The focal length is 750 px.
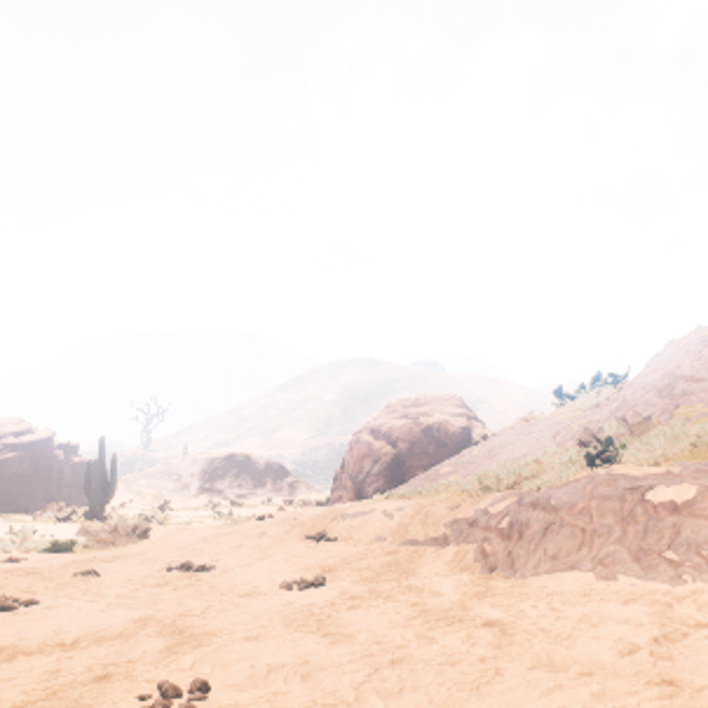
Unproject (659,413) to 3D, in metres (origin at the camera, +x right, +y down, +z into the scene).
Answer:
(4.98, 0.99, 12.40)

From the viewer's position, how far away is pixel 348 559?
10068 mm

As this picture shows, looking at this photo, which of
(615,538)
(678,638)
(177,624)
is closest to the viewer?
(678,638)

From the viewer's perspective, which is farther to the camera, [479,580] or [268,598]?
[479,580]

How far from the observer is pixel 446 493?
40.7ft

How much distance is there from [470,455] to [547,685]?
13.0 meters

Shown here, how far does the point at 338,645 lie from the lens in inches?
229

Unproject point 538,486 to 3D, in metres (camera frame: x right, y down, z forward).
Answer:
(2.53, 1.84, 10.48)

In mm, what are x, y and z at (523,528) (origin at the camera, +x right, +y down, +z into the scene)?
(2099, 2177, 9409)

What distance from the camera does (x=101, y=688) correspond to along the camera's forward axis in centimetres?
474

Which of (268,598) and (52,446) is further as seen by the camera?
(52,446)

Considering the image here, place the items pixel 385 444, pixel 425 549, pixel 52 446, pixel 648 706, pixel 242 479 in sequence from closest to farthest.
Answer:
pixel 648 706, pixel 425 549, pixel 385 444, pixel 52 446, pixel 242 479

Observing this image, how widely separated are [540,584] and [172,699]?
478 centimetres

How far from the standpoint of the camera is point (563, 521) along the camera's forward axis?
907 centimetres

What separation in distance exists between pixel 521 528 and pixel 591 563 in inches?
51.8

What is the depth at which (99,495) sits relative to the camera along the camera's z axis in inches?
1060

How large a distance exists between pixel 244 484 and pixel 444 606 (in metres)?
43.0

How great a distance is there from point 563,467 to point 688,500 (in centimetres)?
243

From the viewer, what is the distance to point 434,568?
9532 mm

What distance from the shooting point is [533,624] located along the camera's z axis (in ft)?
20.9

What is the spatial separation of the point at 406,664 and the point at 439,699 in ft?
2.94

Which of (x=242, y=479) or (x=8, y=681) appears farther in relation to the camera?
(x=242, y=479)

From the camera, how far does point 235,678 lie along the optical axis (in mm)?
4890
